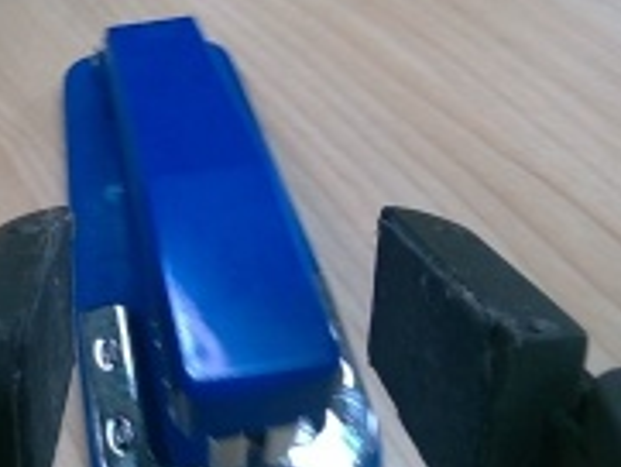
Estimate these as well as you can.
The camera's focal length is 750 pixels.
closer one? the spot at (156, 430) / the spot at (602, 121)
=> spot at (156, 430)
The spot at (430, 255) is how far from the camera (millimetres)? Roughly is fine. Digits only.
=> 89
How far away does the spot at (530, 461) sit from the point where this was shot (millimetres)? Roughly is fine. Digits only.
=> 79
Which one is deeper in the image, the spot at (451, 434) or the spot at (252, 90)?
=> spot at (252, 90)
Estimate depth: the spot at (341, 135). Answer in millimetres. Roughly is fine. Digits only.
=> 211
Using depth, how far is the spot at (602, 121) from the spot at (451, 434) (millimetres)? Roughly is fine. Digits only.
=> 164
